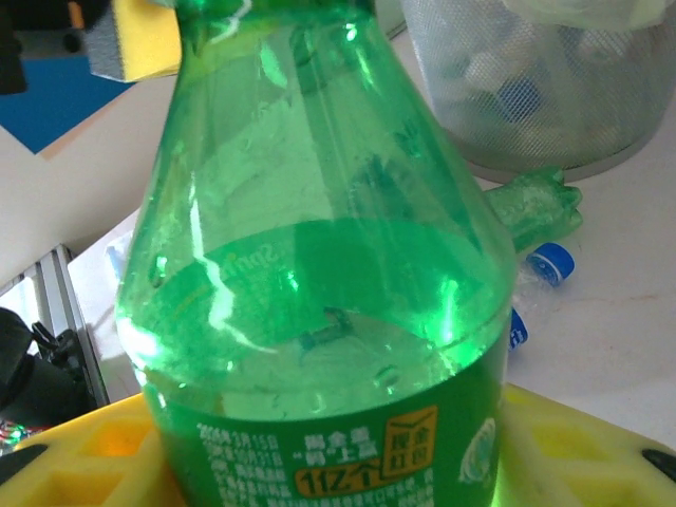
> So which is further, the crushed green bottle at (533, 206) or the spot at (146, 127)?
The spot at (146, 127).
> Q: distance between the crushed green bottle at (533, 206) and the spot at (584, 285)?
About 7.3 cm.
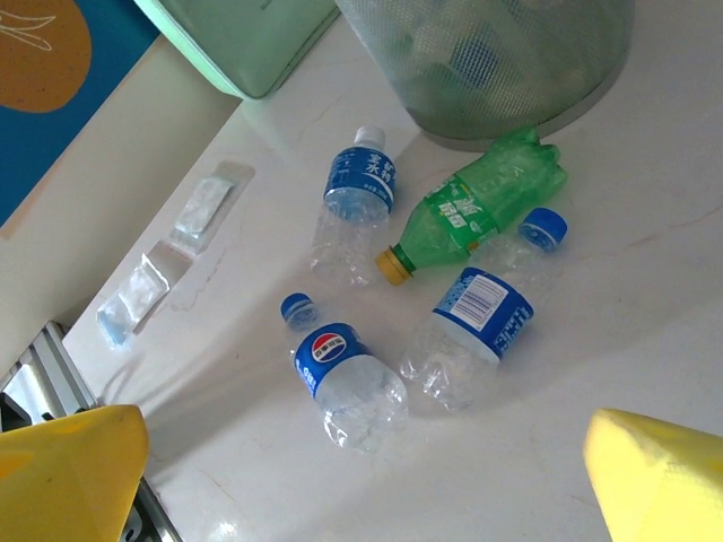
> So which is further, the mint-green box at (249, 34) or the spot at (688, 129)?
The mint-green box at (249, 34).
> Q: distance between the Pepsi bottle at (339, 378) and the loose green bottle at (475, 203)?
About 16.1 cm.
